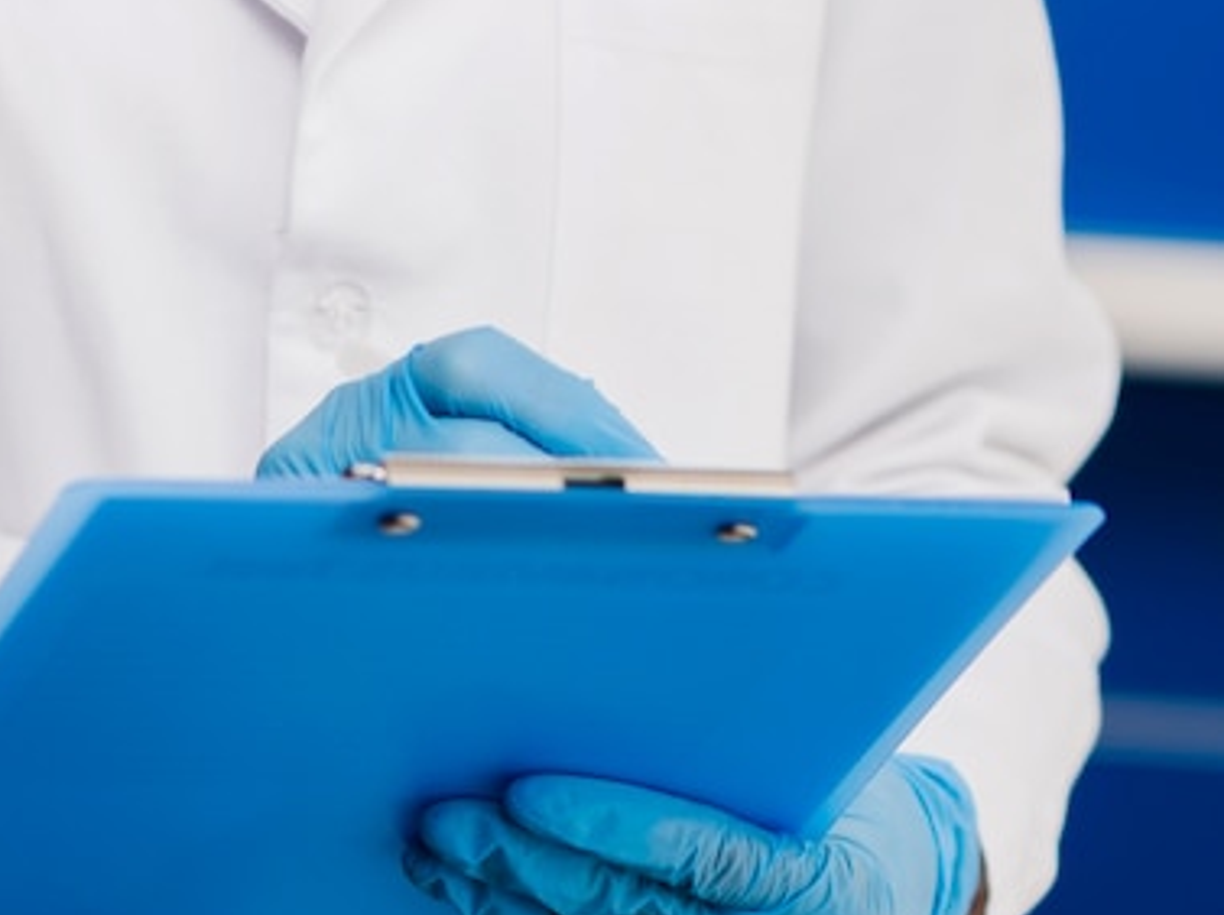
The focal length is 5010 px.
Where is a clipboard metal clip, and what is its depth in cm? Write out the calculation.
Position in the image: (569, 475)
Edge pixels: (349, 472), (790, 485)
Span in pixels = √((790 - 349)² + (485 - 472)²) = 441 px
Actual span ≈ 8.8 cm
Distance = focal length × actual span / span in pixels = 5010 × 8.8 / 441 = 100.0 cm
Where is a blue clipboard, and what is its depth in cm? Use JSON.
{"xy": [336, 715], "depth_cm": 107.7}
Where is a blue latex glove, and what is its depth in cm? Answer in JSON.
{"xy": [706, 913], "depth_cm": 116.1}
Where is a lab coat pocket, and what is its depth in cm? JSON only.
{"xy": [686, 193], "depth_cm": 132.4}
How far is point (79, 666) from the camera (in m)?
1.044
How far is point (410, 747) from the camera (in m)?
1.101
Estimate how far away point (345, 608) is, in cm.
103.4
